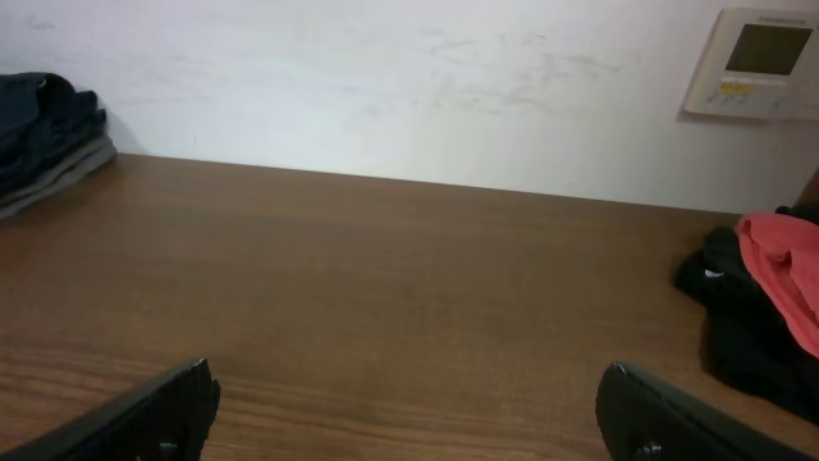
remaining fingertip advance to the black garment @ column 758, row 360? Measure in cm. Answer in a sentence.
Counting only the direction the gripper points, the black garment @ column 758, row 360 is ahead of the jaw tips by 19.3 cm.
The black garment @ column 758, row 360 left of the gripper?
no
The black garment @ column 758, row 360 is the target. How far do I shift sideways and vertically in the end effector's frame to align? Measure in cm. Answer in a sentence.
In the end effector's frame, pointing the fingers straight at the black garment @ column 758, row 360 calls for a shift of 28.8 cm right and 16.7 cm down.
